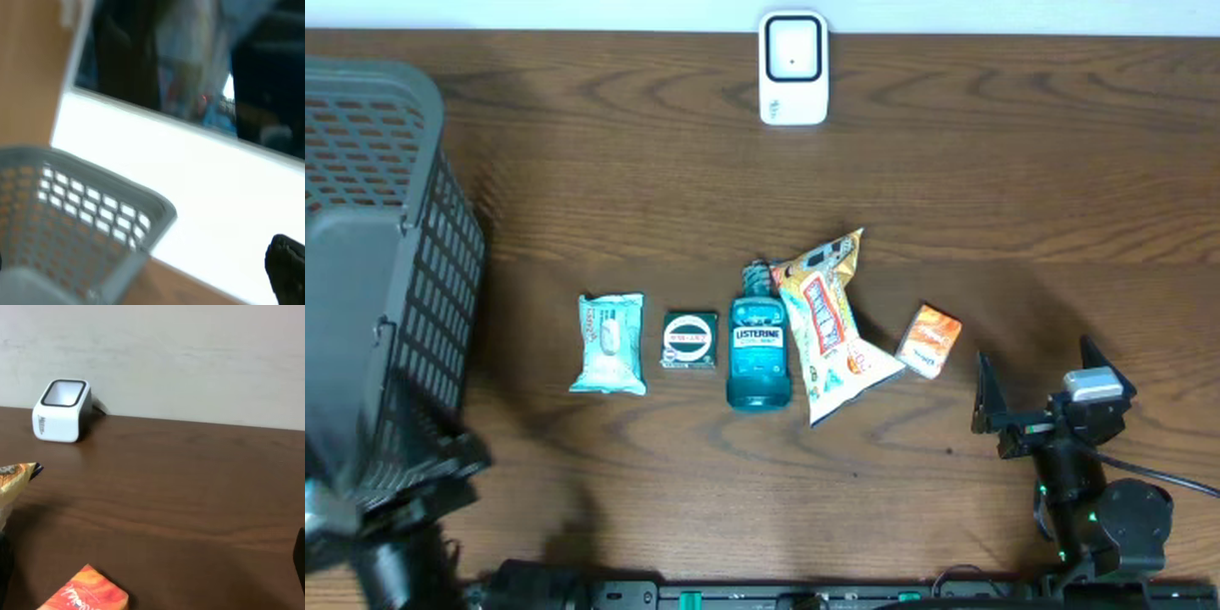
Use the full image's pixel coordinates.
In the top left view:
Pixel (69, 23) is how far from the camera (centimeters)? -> 73.4 cm
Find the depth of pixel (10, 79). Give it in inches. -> 23.6 in
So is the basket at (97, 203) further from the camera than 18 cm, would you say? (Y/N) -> Y
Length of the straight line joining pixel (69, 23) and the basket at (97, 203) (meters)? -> 0.545 m
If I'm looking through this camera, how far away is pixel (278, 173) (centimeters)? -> 65.1 cm
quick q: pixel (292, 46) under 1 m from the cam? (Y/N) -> Y
